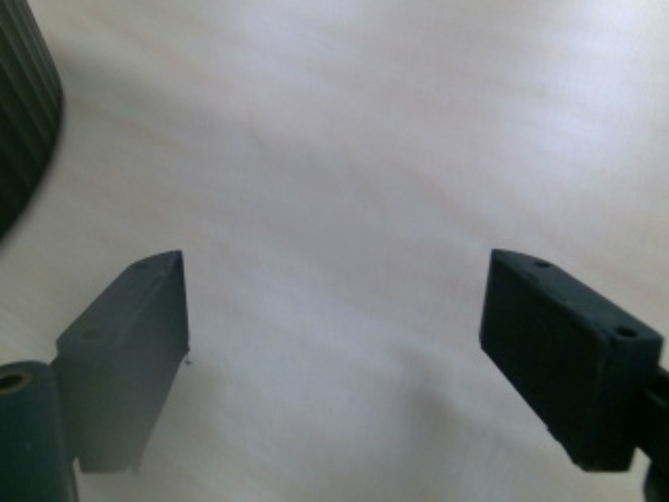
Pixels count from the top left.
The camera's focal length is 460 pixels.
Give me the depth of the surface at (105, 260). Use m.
approximately 0.136 m
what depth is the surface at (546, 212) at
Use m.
approximately 0.161 m
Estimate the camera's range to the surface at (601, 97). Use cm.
approximately 19.4 cm
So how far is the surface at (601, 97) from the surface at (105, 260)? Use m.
approximately 0.200 m
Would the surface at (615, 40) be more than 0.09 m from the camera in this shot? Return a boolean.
true
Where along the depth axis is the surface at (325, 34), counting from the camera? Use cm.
approximately 20.0 cm
